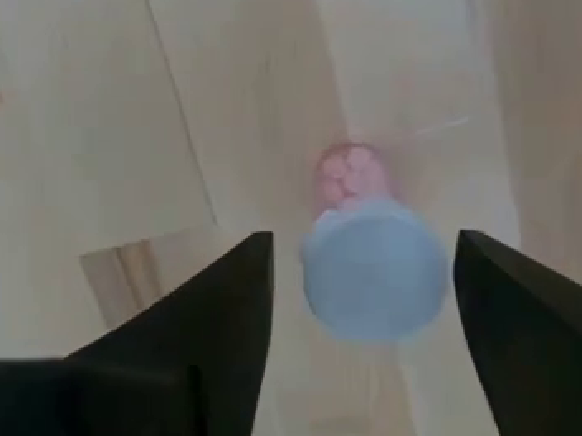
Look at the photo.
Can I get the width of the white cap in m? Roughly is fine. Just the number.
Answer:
0.03
